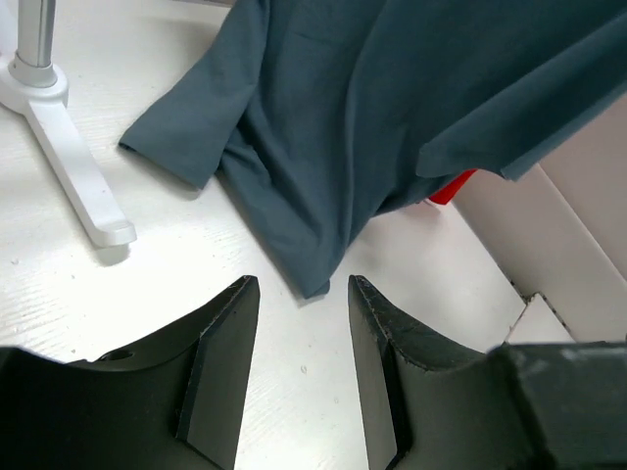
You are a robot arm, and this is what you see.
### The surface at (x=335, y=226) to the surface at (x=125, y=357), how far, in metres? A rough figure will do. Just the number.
0.40

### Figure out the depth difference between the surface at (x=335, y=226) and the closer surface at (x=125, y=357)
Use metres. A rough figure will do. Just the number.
0.39

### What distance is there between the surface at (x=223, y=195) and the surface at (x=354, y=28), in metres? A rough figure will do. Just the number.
0.24

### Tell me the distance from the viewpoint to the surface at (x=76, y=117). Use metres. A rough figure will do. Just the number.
0.39

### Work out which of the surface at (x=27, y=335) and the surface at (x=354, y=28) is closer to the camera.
surface at (x=27, y=335)

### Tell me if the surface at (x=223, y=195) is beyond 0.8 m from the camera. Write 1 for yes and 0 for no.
0

